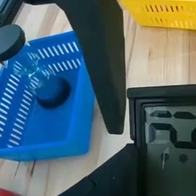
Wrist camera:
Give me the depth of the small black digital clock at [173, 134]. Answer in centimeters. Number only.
9.6
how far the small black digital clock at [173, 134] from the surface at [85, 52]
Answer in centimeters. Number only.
4.8
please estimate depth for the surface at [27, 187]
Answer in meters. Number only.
0.305
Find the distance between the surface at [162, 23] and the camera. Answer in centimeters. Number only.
34.0
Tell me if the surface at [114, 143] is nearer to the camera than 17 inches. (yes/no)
yes
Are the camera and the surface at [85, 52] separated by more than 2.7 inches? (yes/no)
yes
